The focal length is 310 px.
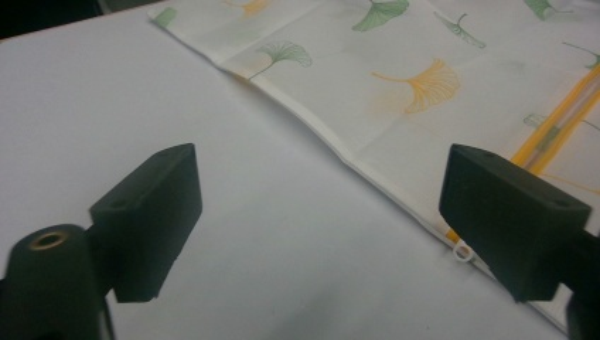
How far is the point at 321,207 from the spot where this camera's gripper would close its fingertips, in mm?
68

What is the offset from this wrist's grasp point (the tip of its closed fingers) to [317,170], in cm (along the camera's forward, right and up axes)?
(8.6, 0.1, 0.2)

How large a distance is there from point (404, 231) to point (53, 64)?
352 millimetres

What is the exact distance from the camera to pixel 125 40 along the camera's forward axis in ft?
1.101

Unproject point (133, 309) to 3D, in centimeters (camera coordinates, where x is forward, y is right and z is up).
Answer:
(13.5, -7.4, -6.2)

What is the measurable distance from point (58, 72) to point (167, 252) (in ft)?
0.986

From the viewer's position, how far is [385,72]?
263mm

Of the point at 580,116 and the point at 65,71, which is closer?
the point at 580,116

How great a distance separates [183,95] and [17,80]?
0.518 feet

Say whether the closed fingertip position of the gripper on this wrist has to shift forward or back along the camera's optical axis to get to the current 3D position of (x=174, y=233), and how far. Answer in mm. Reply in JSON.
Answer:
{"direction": "back", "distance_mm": 26}

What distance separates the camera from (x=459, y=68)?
0.269 meters

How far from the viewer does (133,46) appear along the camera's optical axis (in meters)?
0.326

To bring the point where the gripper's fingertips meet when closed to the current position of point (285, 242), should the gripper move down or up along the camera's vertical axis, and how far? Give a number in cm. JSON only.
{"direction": "down", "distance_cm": 3.6}

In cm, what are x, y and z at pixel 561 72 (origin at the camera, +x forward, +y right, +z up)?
(27.5, 23.5, 8.8)

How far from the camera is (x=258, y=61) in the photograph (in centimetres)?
28.3

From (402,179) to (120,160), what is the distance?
182 mm

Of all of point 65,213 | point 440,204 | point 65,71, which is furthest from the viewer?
point 65,71

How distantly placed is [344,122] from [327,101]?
26mm

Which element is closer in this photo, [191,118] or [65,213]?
[65,213]

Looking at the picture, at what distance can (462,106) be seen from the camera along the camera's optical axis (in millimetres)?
235

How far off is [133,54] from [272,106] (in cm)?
17.5

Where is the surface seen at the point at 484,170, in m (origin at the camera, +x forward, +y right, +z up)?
(0.085, 0.051, 0.000)

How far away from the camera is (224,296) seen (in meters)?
0.140

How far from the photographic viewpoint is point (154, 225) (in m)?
0.075

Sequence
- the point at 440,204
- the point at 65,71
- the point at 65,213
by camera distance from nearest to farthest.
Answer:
the point at 440,204 → the point at 65,213 → the point at 65,71

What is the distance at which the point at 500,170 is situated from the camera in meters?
0.083

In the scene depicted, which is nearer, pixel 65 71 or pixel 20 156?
pixel 20 156
